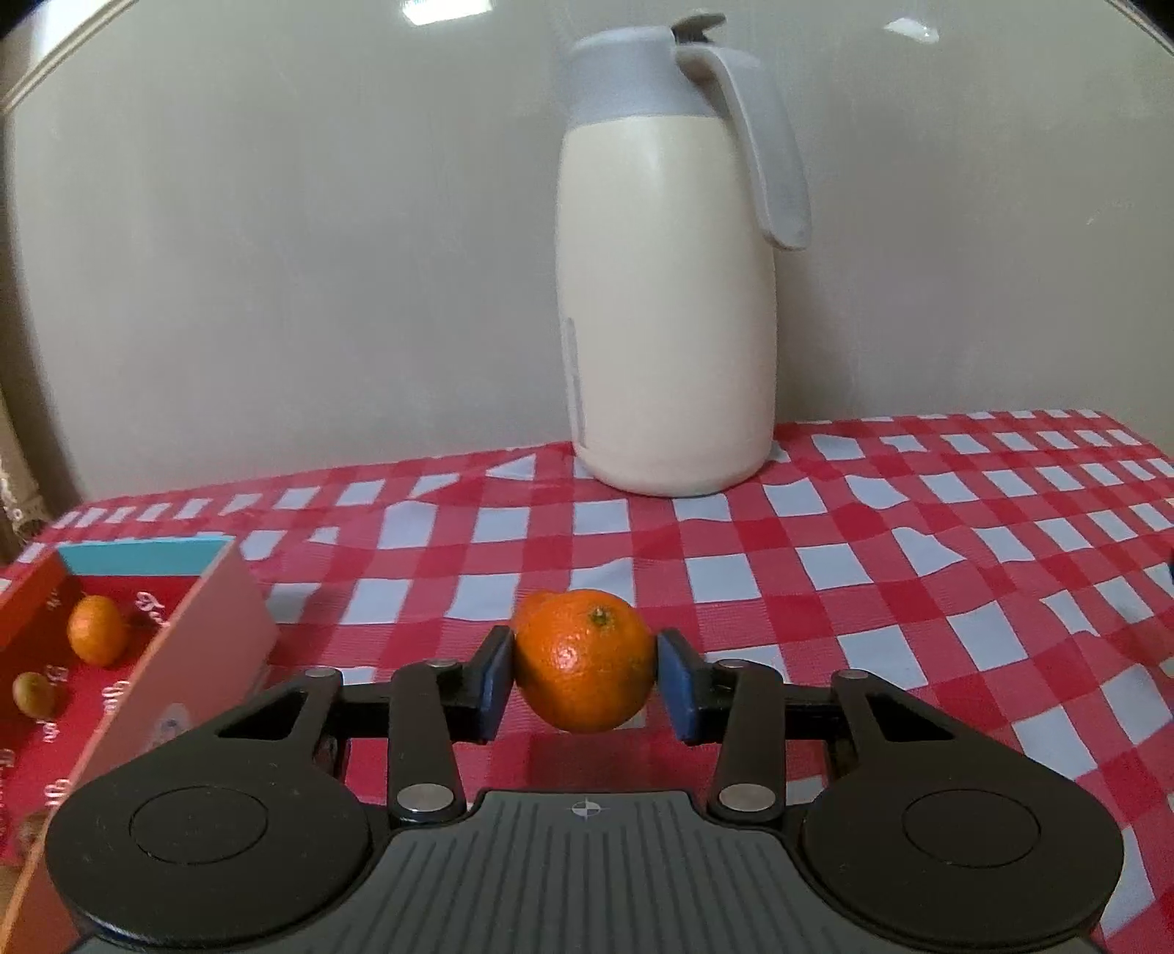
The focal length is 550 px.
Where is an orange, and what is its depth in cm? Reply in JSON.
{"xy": [585, 650], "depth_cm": 12.6}
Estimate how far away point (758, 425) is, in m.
0.30
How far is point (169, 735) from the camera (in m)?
0.14
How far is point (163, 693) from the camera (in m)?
0.14
